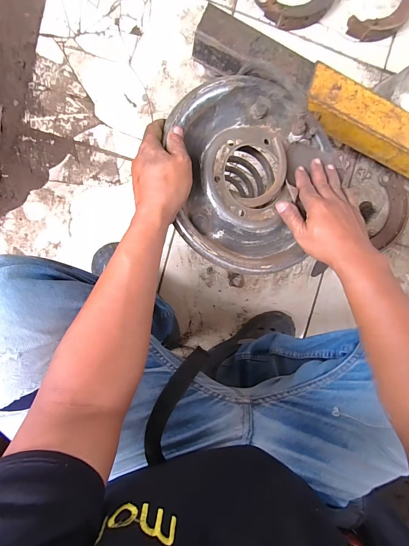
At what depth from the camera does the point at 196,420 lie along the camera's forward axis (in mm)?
360

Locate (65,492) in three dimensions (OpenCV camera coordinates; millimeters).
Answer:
(-91, 144, 176)

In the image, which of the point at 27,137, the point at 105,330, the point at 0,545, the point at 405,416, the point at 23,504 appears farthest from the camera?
the point at 27,137

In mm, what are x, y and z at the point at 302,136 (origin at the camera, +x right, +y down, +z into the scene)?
(140, -197, 414)

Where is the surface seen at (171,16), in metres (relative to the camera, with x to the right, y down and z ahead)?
(-0.078, -0.583, 0.645)

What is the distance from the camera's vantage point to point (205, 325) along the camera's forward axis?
710 mm

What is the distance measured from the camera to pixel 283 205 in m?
0.395

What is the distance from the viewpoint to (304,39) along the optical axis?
69.7 centimetres

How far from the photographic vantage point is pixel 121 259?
0.930ft

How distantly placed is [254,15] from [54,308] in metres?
0.794

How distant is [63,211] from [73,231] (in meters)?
0.050

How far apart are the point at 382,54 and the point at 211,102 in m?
0.632

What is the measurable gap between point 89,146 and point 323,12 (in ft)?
2.025

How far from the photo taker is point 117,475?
0.315 meters

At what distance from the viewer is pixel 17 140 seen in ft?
2.043

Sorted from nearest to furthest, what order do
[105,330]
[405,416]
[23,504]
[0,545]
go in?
1. [0,545]
2. [23,504]
3. [105,330]
4. [405,416]

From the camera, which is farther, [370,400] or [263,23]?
[263,23]

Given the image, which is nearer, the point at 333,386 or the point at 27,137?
the point at 333,386

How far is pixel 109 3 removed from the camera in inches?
24.57

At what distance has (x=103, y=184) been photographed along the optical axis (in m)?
0.654

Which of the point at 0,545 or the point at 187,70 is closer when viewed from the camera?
the point at 0,545

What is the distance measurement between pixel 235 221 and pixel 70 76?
0.557 m

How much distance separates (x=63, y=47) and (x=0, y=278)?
643 millimetres
